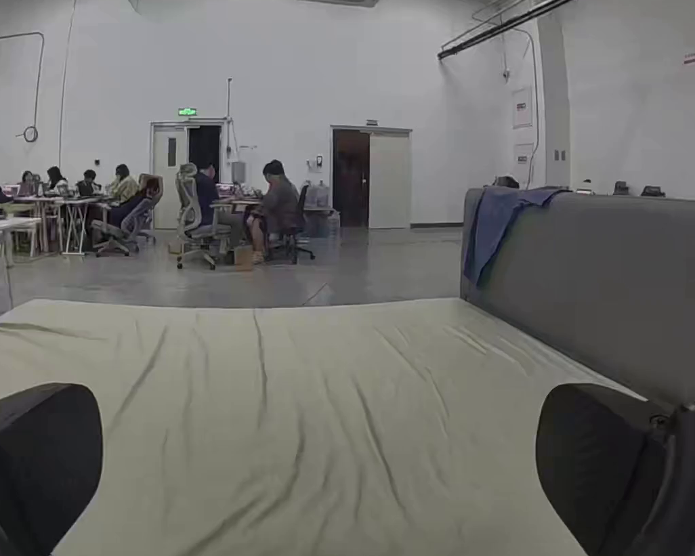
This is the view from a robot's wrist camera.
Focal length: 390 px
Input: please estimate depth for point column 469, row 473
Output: 0.68 m
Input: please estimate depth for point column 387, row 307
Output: 1.67 m
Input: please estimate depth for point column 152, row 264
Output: 4.25 m
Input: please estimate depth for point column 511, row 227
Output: 1.34 m
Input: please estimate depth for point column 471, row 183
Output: 8.17 m
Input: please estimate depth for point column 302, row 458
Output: 0.73 m
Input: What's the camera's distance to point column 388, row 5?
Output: 6.69 m
